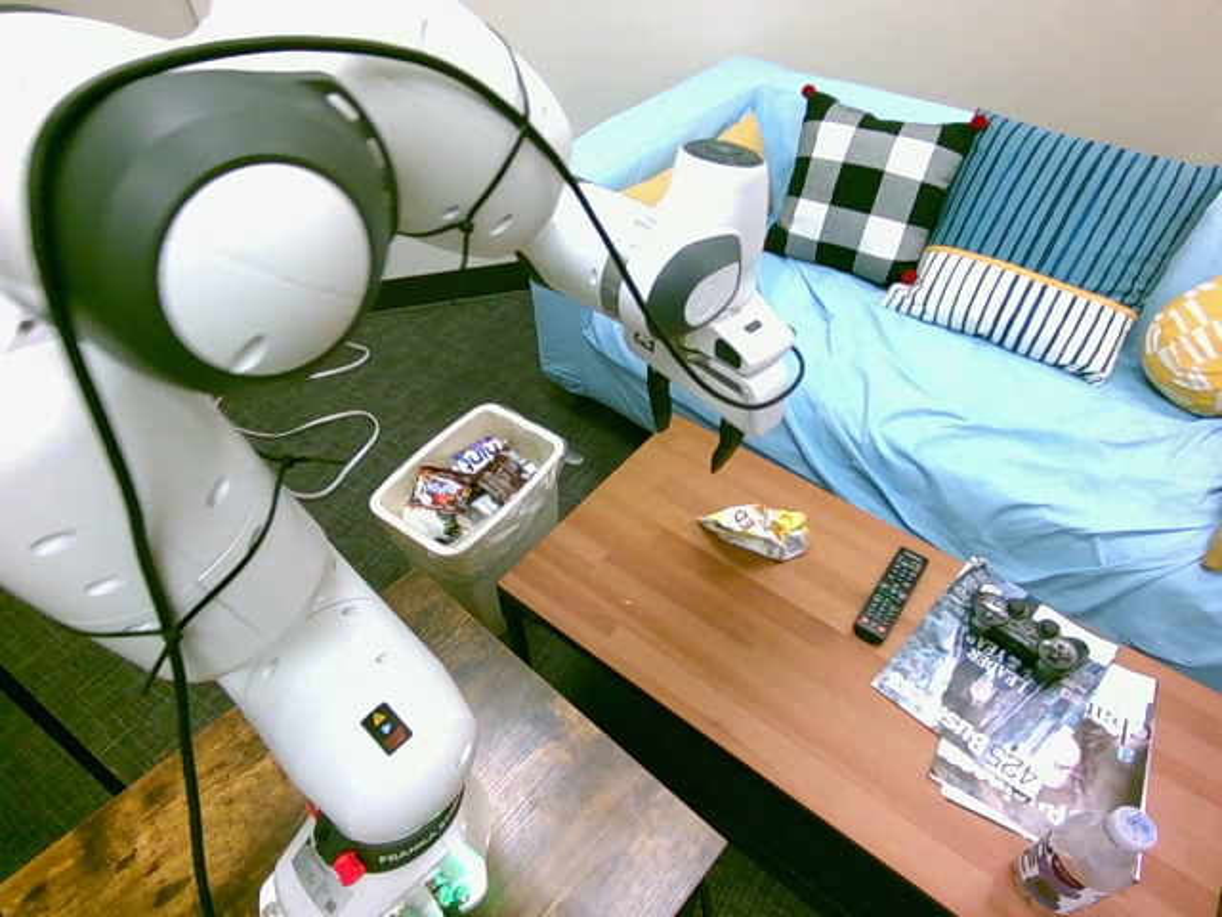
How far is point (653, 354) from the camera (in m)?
0.803
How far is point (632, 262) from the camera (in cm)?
57.8
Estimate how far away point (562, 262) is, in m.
0.619
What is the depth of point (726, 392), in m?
0.737
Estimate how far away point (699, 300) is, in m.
0.591
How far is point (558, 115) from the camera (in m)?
0.379
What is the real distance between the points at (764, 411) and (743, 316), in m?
0.093
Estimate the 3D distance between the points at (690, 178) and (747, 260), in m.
0.095
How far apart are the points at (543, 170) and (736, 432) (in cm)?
45.7
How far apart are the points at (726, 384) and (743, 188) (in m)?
0.197
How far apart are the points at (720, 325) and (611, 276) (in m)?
0.136
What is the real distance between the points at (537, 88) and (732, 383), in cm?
40.3
